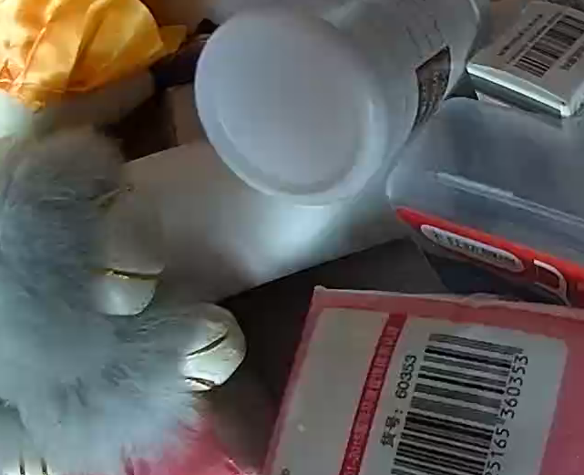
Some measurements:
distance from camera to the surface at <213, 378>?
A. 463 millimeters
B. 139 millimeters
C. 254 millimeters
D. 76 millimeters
B.
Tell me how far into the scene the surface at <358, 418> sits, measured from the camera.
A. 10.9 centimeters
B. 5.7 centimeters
A.
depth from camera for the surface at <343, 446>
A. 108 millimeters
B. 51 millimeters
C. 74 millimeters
A.
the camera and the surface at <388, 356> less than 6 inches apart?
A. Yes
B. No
A.
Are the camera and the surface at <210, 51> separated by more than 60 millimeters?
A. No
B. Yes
B.
